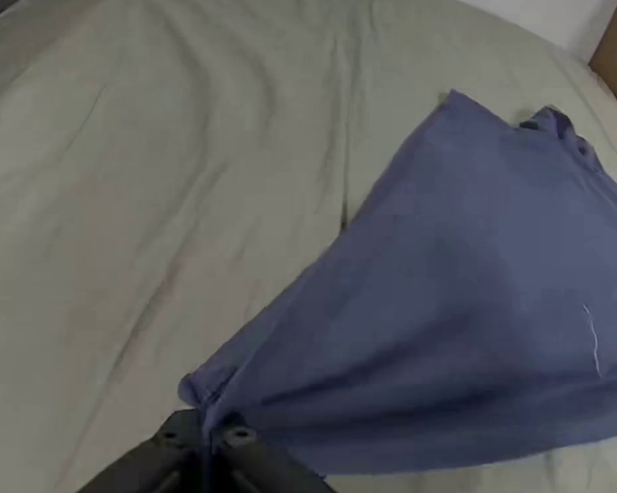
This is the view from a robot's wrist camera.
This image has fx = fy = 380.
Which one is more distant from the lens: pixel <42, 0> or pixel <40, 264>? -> pixel <42, 0>
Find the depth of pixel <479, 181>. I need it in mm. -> 324
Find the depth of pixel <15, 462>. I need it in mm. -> 128
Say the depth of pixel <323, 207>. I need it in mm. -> 273
